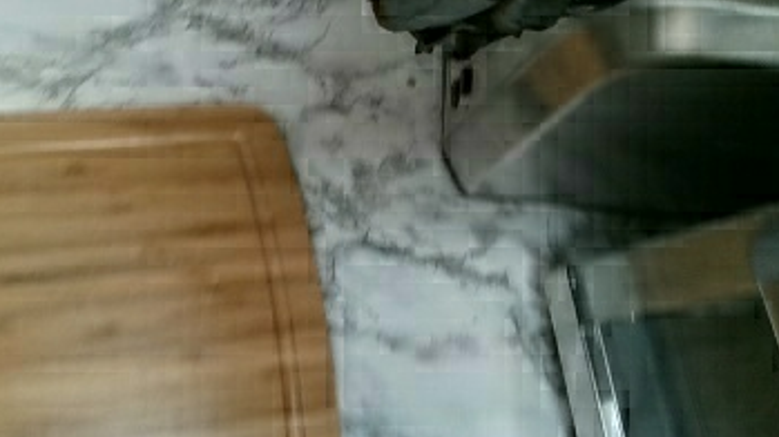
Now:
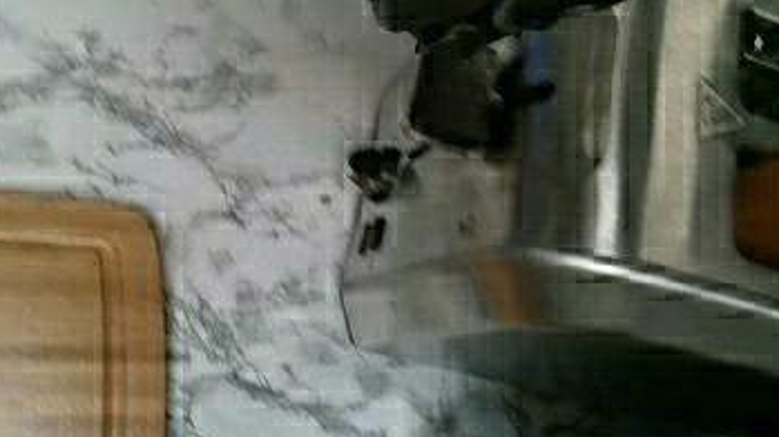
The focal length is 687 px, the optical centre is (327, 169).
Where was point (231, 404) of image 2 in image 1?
[367, 264]
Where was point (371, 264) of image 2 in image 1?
[466, 105]
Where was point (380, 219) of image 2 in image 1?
[467, 69]
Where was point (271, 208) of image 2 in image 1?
[366, 96]
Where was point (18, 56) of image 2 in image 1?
[133, 0]
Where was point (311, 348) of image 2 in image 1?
[426, 209]
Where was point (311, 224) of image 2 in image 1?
[403, 104]
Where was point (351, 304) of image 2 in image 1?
[456, 148]
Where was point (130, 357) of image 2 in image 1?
[278, 226]
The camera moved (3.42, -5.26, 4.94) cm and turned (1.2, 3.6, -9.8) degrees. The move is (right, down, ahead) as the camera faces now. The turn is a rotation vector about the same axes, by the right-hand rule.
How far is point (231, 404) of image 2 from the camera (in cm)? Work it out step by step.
Same point in image 1: (367, 264)
Lens distortion: small
Corrected for the turn = (367, 264) rotated by (-1.2, -3.6, 9.8) degrees = (306, 280)
Shift in y = 280 - 404 = -124 px
Pixels from centre = 280 - 169 = 111 px
Depth = (focal length · move down - pixels from centre · move ahead) / shift = (687 · (-5.26) - 111 · 4.94) / (-124) = (-3613.62 - 548.34) / (-124) = -4161.96 / (-124) = 33.6 cm
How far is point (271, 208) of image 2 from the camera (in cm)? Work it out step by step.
Same point in image 1: (366, 96)
Lens distortion: small
Corrected for the turn = (366, 96) rotated by (-1.2, -3.6, 9.8) degrees = (334, 115)
Shift in y = 115 - 208 = -93 px
Pixels from centre = 115 - 169 = -54 px
Depth = (focal length · move down - pixels from centre · move ahead) / shift = (687 · (-5.26) - (-54) · 4.94) / (-93) = (-3613.62 - (-266.76)) / (-93) = -3346.86 / (-93) = 36.0 cm
